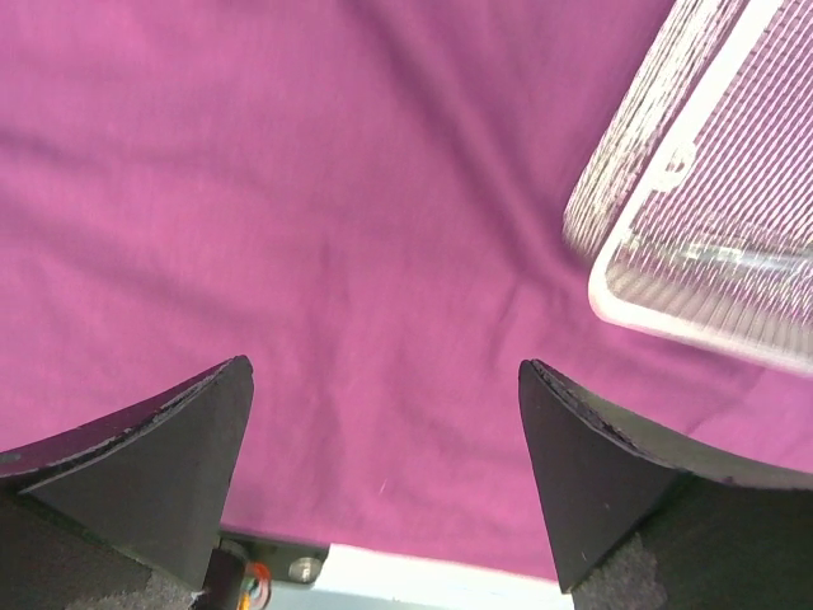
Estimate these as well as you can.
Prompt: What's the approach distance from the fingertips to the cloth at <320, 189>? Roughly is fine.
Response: around 14cm

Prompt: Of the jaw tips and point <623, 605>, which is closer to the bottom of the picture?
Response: point <623, 605>

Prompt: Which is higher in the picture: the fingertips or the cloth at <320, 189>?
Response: the cloth at <320, 189>

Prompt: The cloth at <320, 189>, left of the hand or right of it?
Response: left

